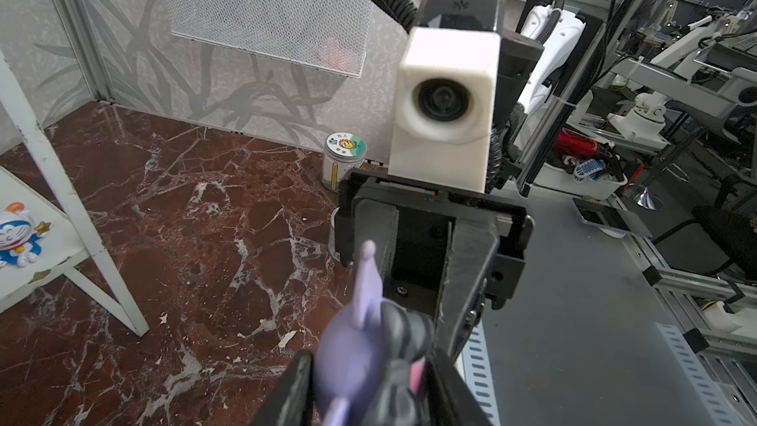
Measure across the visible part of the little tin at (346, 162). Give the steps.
Actual size ~ 7.2 cm
Edges: (323, 160), (361, 164)
Apparent size = sqrt((361 - 323)**2 + (164 - 160)**2) = 38 px
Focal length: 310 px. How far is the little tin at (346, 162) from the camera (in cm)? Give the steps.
Distance = focal length * actual size / apparent size = 310 * 7.2 / 38 = 58.7 cm
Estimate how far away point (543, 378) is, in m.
0.435
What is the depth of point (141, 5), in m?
0.623
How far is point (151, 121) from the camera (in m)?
0.667
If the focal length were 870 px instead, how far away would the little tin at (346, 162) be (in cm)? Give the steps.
Distance = focal length * actual size / apparent size = 870 * 7.2 / 38 = 164.8 cm
